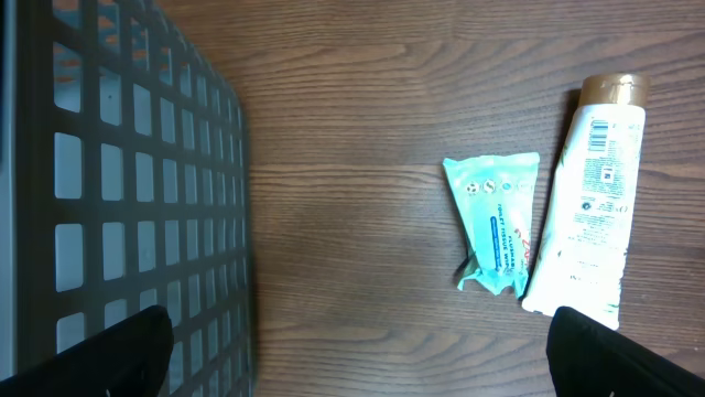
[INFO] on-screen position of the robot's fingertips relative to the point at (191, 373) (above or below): above
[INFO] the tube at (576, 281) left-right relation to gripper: right
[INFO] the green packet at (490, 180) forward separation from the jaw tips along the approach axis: 22.0 centimeters
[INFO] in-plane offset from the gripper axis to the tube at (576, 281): right by 19.2 centimeters; down by 12.6 centimeters
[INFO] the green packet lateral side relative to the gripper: right
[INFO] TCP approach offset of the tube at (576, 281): 17.3 centimeters
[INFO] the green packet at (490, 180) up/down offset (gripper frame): down by 5.1 centimeters
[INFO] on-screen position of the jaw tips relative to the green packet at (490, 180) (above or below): below
